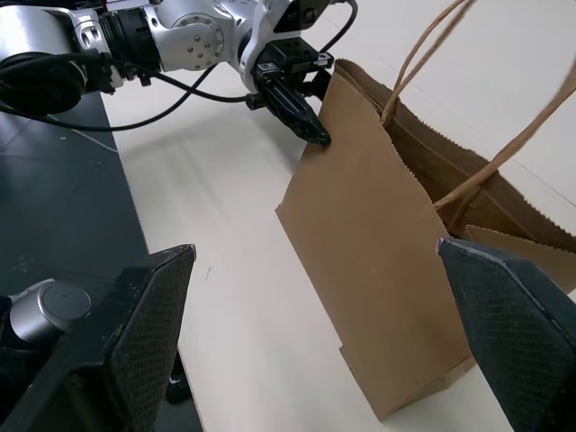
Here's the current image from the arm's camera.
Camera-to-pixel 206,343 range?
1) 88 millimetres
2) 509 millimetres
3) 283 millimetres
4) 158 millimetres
3
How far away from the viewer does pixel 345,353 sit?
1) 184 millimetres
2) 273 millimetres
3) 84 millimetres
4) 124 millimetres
2
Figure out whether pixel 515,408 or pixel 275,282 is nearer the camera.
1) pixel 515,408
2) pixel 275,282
1
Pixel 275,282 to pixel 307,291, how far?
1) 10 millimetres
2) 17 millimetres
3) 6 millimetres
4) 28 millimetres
4
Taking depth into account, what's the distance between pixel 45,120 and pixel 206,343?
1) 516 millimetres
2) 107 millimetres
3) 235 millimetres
3
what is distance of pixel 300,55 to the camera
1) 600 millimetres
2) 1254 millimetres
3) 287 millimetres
3
